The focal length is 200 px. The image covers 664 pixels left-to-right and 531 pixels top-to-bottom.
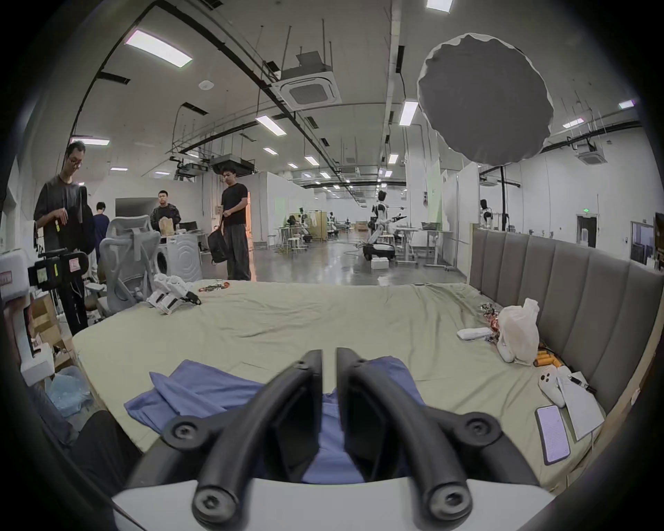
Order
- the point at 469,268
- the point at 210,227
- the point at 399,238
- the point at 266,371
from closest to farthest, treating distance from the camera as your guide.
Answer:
the point at 266,371 < the point at 469,268 < the point at 399,238 < the point at 210,227

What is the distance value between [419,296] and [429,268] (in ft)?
9.596

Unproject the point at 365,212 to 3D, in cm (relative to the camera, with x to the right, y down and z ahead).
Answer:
(125.4, -203.1, 727.4)

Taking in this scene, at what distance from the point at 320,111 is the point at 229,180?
5472 mm

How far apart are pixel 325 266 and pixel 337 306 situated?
3.140 m

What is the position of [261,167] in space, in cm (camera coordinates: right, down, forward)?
(-296.7, -411.9, 723.6)

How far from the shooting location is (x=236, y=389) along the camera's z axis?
1.253ft

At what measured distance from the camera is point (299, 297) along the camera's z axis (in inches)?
39.98

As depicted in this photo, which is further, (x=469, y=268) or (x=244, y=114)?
(x=244, y=114)

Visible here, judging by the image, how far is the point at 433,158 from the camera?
5.020m

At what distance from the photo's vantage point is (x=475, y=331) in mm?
549

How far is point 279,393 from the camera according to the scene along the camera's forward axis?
0.062 meters

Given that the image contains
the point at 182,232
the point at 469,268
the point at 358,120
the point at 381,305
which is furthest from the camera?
the point at 358,120

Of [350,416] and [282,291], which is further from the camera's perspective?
[282,291]

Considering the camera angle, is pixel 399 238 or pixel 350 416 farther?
pixel 399 238

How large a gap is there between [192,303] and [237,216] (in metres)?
1.949

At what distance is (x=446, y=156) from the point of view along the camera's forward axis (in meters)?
5.581

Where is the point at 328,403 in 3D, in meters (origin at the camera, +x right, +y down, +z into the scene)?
(-0.009, 0.300, 0.360)

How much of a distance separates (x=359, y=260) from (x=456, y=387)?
13.455ft

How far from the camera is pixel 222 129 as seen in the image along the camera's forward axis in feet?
17.823

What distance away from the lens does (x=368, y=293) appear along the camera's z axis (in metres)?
1.035

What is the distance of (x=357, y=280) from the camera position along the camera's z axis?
2.982 metres

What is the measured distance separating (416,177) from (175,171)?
861.0 cm
